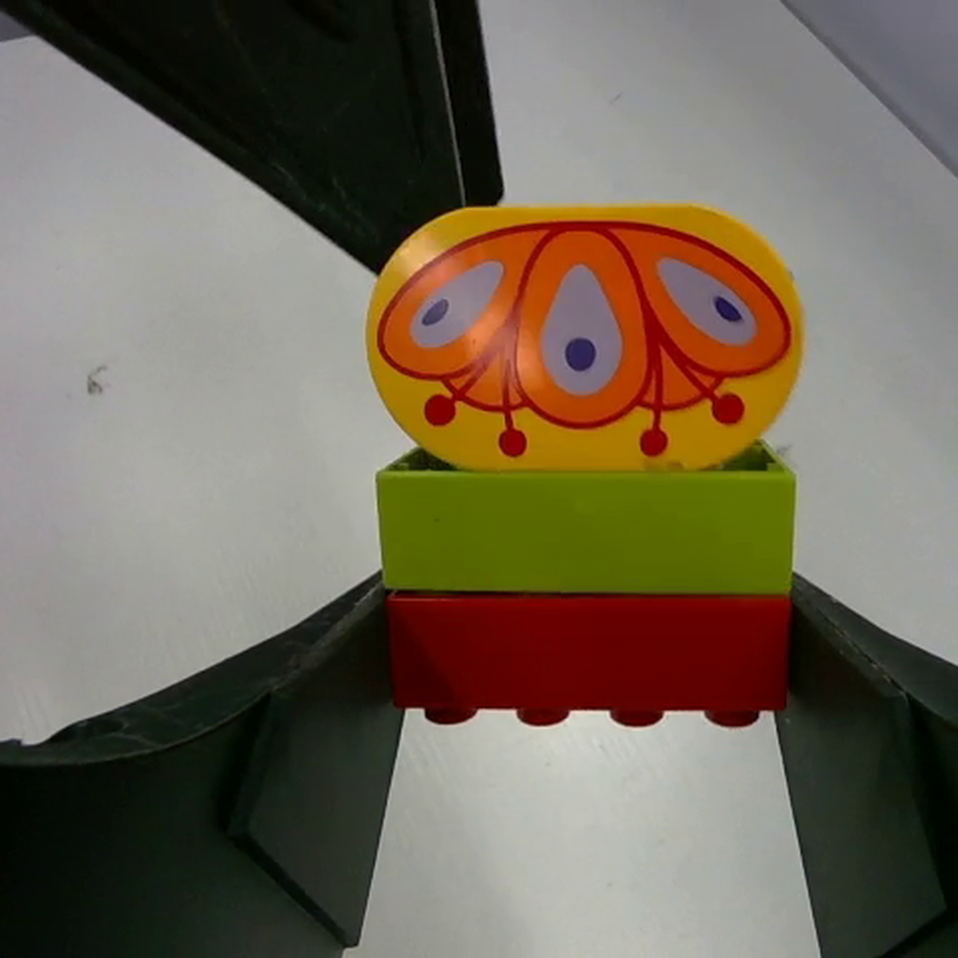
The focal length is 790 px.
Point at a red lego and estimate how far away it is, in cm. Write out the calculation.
Location: (545, 657)
Edge pixels: (391, 659), (786, 661)
Span in pixels = √((786 - 391)² + (661 - 659)²) = 395 px
True span ≈ 6.2 cm
Distance = focal length · true span / span in pixels = 790 · 6.2 / 395 = 12.4 cm
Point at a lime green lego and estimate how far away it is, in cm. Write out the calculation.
Location: (665, 533)
Edge pixels: (380, 518), (793, 518)
Span in pixels = 793 - 380 = 413 px
True span ≈ 6.1 cm
Distance = focal length · true span / span in pixels = 790 · 6.1 / 413 = 11.7 cm
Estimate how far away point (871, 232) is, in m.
0.513
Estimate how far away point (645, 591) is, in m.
0.119
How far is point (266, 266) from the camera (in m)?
0.438
